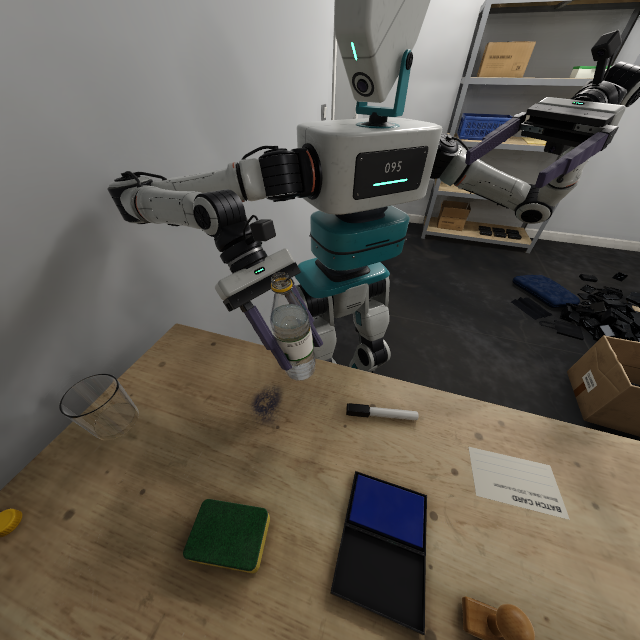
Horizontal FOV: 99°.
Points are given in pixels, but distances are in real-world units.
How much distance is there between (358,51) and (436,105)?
9.617ft

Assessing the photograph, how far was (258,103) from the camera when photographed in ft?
3.554

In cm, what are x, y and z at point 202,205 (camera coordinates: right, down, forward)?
(-16.9, -16.5, 38.9)

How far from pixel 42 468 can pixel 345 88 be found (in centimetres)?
273.6

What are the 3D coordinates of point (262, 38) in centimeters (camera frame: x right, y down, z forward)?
(-21.7, -106.4, 102.2)

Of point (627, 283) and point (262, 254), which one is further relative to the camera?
point (627, 283)

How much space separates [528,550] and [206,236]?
3.576ft

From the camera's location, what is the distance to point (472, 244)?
117.68 inches

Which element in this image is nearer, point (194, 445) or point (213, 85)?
point (194, 445)

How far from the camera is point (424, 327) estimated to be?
6.550ft

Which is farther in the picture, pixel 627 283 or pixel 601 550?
pixel 627 283

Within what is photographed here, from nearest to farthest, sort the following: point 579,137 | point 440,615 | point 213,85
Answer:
point 440,615 < point 579,137 < point 213,85

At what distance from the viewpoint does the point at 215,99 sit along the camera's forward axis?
2.831ft

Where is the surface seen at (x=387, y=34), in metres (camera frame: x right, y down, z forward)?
(0.119, -0.502, 0.475)

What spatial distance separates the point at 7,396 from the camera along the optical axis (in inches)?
20.45

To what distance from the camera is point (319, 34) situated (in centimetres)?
147.7

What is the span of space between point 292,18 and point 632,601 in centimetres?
194.5

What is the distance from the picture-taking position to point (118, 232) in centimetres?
65.7

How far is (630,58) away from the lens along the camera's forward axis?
213.4 cm

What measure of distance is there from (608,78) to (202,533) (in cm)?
96.8

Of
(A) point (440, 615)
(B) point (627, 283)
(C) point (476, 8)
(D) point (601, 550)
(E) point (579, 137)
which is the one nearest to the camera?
(A) point (440, 615)

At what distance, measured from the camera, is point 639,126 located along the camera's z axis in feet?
7.692

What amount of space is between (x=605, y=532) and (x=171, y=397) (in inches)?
28.72
